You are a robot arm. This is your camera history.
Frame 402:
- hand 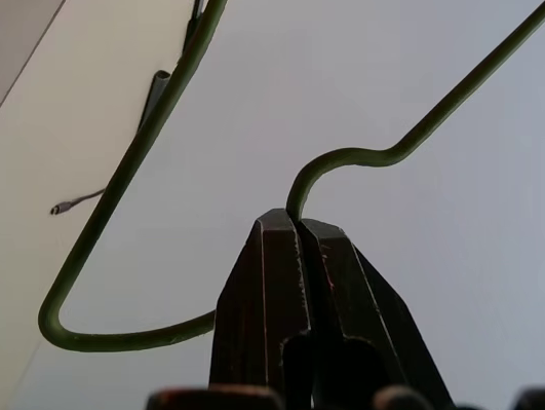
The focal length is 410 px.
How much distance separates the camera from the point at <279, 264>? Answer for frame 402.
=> Around 2.8 inches
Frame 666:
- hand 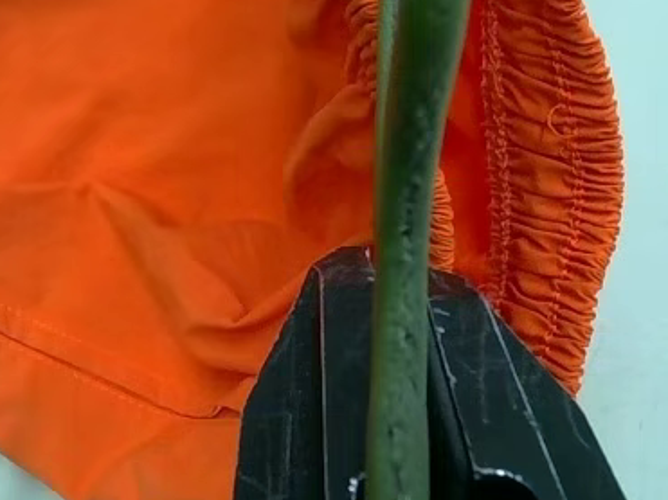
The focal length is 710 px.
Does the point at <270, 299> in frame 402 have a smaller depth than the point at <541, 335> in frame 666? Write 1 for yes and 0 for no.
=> 1
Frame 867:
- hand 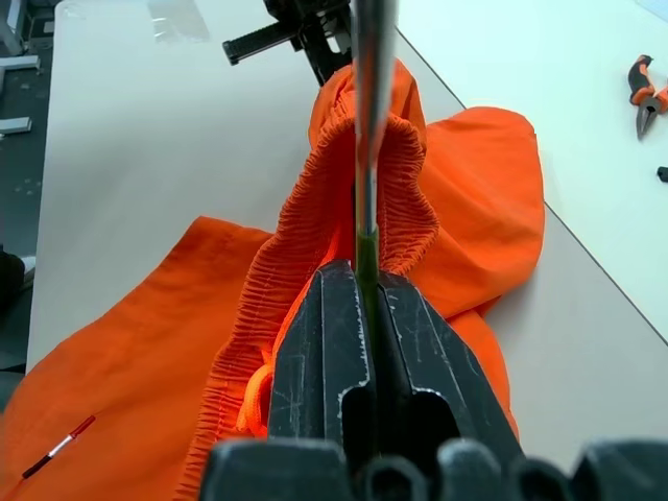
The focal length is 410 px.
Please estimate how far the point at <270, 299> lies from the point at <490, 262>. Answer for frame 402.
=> Around 23.2 inches
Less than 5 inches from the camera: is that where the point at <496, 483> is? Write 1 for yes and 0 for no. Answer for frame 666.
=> 1
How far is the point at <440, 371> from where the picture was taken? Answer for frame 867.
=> Around 2.4 inches
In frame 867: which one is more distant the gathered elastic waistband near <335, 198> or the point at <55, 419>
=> The point at <55, 419>
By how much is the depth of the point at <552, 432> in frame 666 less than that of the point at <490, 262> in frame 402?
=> 19.9 inches
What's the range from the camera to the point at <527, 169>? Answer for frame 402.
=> Around 22.9 inches
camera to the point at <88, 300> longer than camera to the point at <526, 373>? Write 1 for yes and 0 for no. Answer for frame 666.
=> 1
